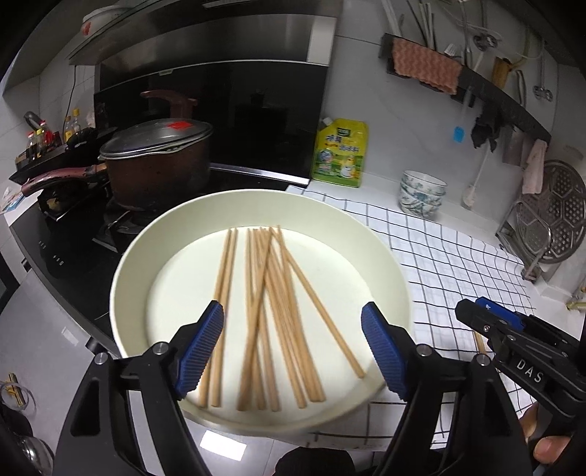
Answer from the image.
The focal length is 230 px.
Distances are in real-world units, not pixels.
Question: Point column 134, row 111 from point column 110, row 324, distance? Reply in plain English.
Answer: Straight-line distance, point column 134, row 111 to point column 110, row 324: 26.2 inches.

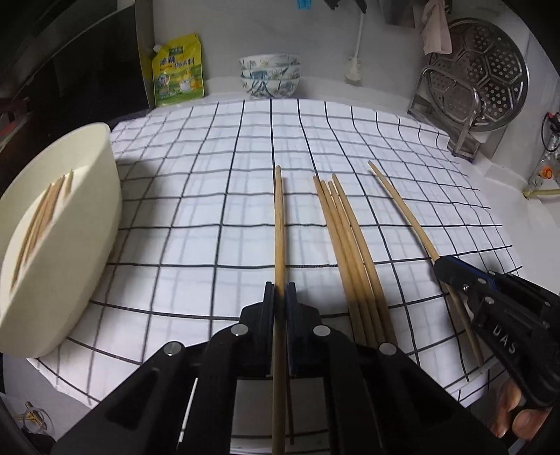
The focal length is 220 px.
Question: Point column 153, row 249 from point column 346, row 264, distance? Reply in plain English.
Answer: Straight-line distance, point column 153, row 249 to point column 346, row 264: 6.1 inches.

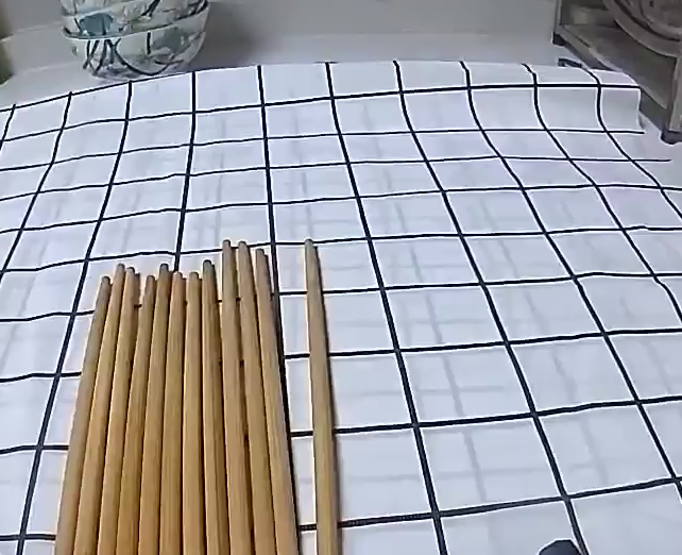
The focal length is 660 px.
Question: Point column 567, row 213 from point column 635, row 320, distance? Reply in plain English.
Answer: Straight-line distance, point column 567, row 213 to point column 635, row 320: 3.3 inches.

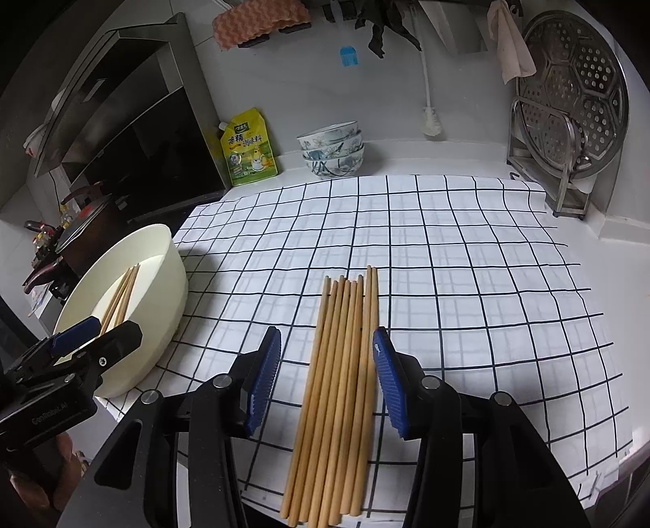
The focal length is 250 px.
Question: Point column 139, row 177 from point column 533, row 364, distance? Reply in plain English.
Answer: Straight-line distance, point column 139, row 177 to point column 533, row 364: 35.5 inches.

